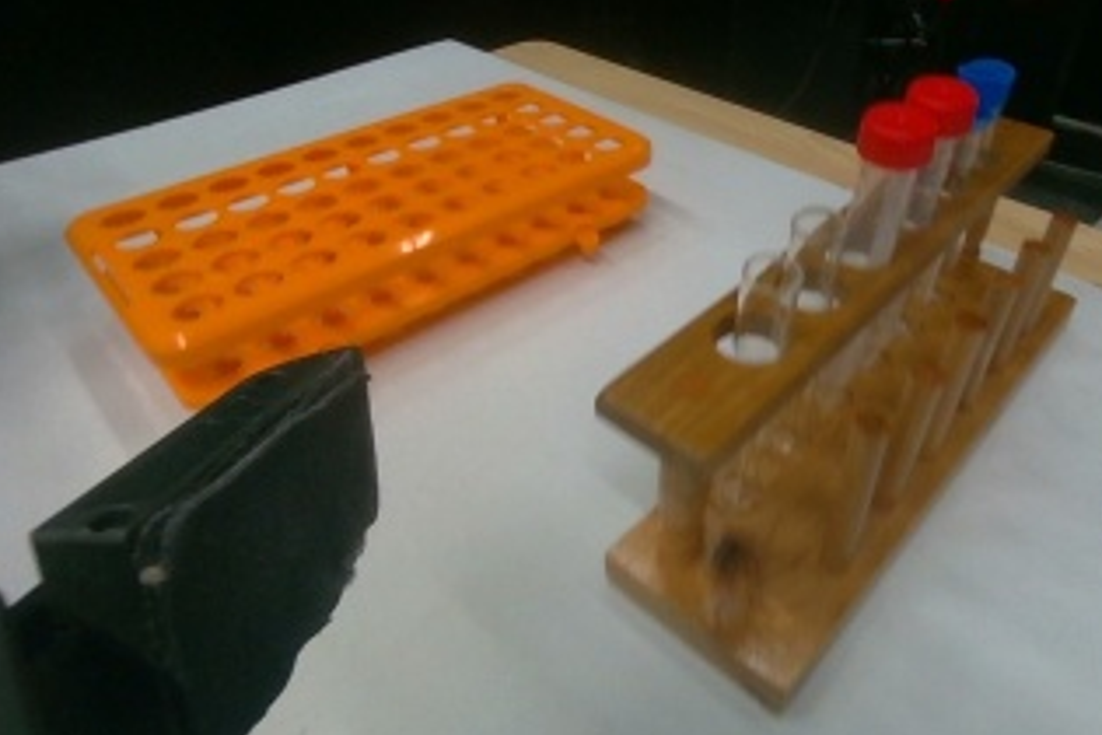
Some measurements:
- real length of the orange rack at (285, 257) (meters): 0.239
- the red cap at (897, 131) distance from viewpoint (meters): 0.205
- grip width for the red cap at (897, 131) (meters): 0.020
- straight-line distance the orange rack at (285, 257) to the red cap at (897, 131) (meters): 0.238
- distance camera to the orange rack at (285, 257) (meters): 0.304
